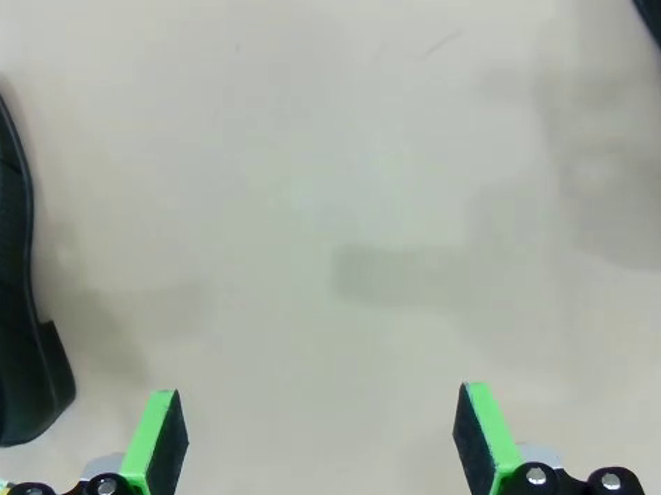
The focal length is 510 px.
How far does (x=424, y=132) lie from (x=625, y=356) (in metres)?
0.188

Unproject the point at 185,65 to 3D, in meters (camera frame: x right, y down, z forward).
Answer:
(-0.088, -0.112, 0.291)

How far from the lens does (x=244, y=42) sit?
0.282 meters

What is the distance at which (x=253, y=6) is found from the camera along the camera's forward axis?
0.277m

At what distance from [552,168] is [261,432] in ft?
0.827

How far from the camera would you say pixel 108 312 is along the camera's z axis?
336 mm

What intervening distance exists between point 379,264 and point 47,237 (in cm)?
23.9

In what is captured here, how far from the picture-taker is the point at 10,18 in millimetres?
305

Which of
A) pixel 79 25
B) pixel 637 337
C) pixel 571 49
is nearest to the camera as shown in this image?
pixel 571 49

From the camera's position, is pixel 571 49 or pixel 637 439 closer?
pixel 571 49

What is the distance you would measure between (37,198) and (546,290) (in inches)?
13.75

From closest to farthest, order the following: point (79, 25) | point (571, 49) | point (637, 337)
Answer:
point (571, 49) → point (637, 337) → point (79, 25)

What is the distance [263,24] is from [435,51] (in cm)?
10.1

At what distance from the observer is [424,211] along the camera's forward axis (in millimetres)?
285

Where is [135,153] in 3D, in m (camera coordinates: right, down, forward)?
(-0.125, -0.061, 0.308)

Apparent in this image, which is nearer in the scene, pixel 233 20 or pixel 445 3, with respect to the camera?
pixel 445 3

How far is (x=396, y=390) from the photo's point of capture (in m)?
0.310

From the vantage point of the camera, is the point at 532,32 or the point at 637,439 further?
the point at 637,439

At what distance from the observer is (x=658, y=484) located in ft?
0.958

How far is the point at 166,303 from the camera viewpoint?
1.069ft

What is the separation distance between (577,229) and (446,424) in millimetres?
146

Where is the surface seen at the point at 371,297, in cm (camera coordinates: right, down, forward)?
(2.4, 3.0, 30.1)

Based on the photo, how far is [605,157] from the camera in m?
0.260
